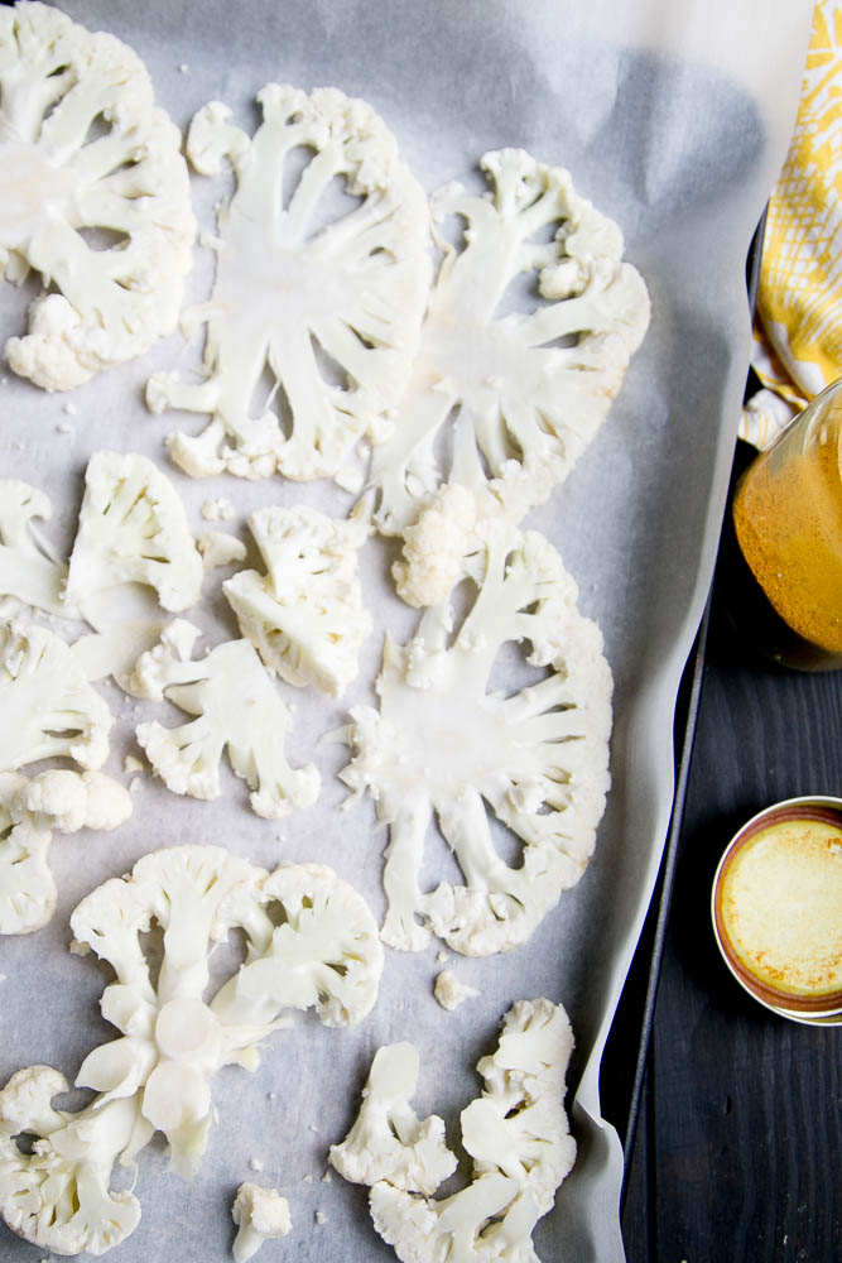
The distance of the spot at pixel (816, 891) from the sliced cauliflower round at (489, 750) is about 13.6 cm.
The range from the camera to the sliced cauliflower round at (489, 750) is 59.5 cm.
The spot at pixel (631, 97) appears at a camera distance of 62.5 cm.
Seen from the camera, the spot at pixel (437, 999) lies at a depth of 58.2 cm.
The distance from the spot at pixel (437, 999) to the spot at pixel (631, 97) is 33.0 cm.
